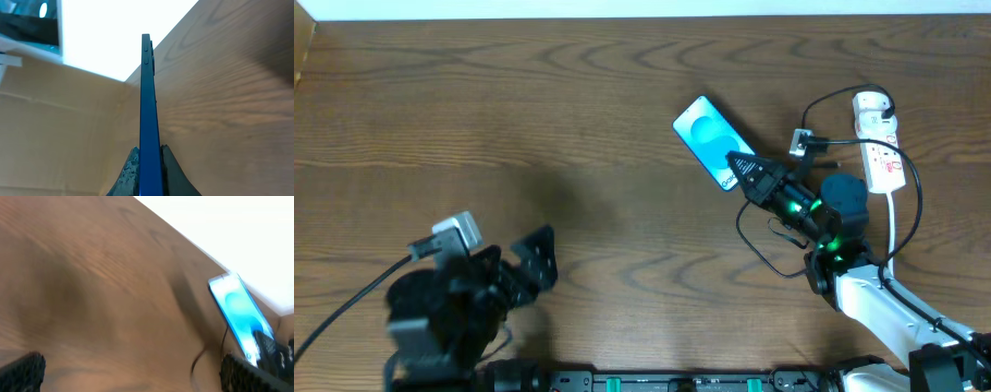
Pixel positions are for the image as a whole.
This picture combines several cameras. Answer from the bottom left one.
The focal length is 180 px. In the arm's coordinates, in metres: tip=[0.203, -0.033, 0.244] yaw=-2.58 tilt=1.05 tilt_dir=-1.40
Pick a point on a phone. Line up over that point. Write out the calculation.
Phone: pixel (241, 318)
Spot straight below the gripper: (41, 380)
Offset right in the image ≈ 0.293 m
Offset up in the image ≈ 0.111 m
Image right, in the arm's axes = (cos(yaw), sin(yaw)) = (cos(-2.58), sin(-2.58)) = (-0.846, -0.533)
Image up, in the arm's axes = (-sin(yaw), cos(yaw)) = (0.533, -0.846)
Move = offset right × image right + offset up × image up = 0.293 × (-0.846, -0.533) + 0.111 × (0.533, -0.846) = (-0.189, -0.250) m
Target = tip + move = (0.203, -0.033) + (-0.189, -0.250) = (0.014, -0.283) m
Length of the move = √((-0.189)² + (-0.250)²) = 0.313 m
Already lined up (within 0.02 m)? 0.313 ≥ 0.02, so no
